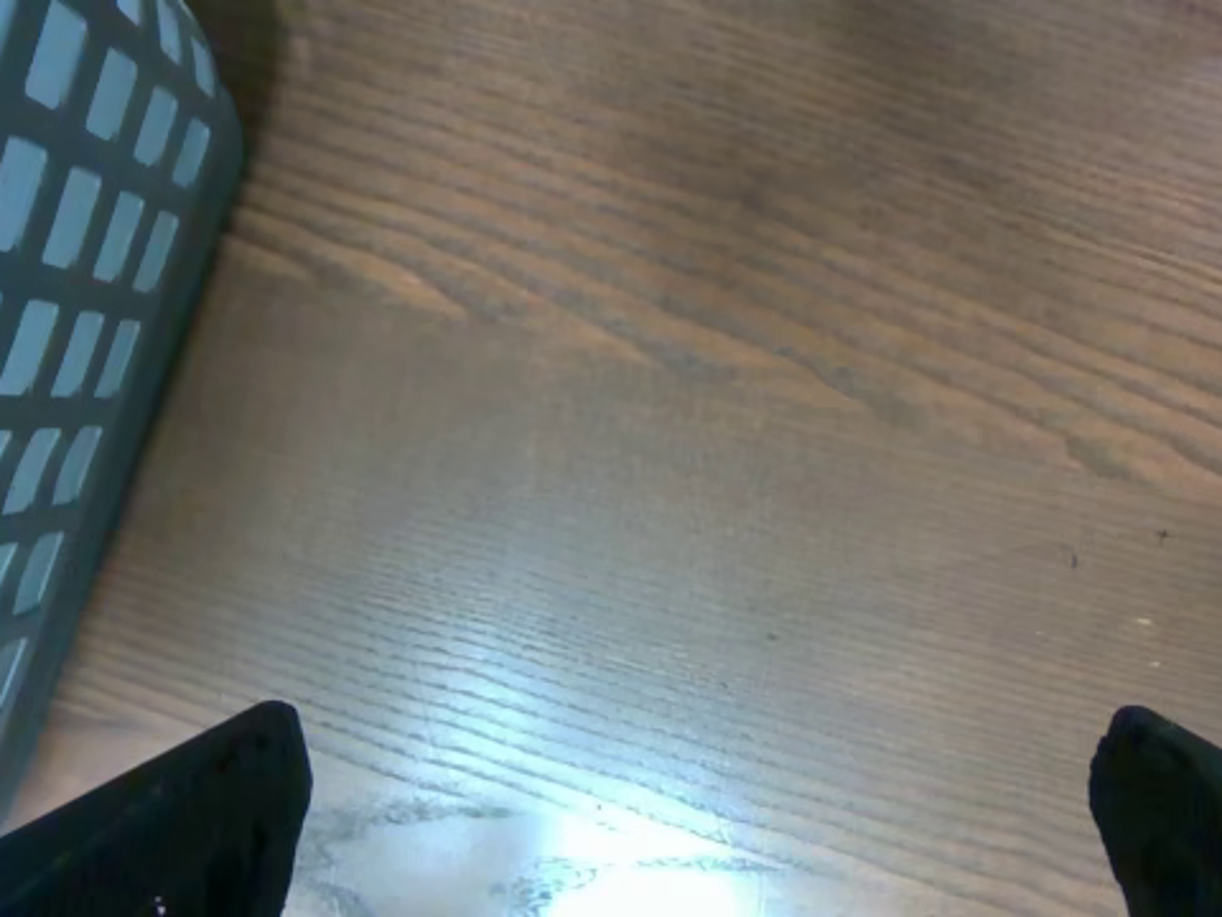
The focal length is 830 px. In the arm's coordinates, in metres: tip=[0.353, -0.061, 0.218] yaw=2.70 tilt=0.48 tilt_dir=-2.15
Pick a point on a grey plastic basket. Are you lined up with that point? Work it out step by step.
Grey plastic basket: at (59, 151)
Going straight down, the gripper lands at: (651, 555)
Offset right in the picture ≈ -0.150 m
Offset up in the picture ≈ 0.112 m
Picture right, in the arm's axes = (cos(yaw), sin(yaw)) = (cos(2.70), sin(2.70)) = (-0.904, 0.427)
Picture up, in the arm's axes = (-sin(yaw), cos(yaw)) = (-0.427, -0.904)
Move = offset right × picture right + offset up × picture up = -0.150 × (-0.904, 0.427) + 0.112 × (-0.427, -0.904) = (0.088, -0.165) m
Goal = tip + move = (0.353, -0.061) + (0.088, -0.165) = (0.441, -0.226) m
Distance to move = √(0.088² + (-0.165)²) = 0.187 m
Lined up (within 0.02 m)? 0.187 ≥ 0.02, so no
